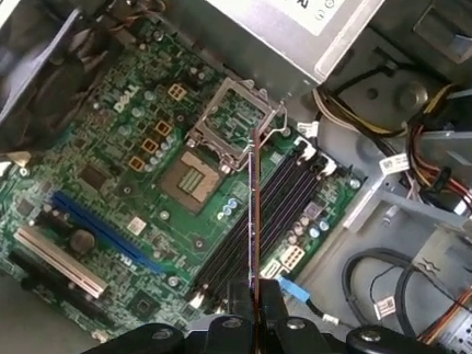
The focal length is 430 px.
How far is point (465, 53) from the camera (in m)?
0.22
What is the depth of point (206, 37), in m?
0.31
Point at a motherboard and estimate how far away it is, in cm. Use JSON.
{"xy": [122, 225], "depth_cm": 36.4}
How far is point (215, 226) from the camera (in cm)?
36.4
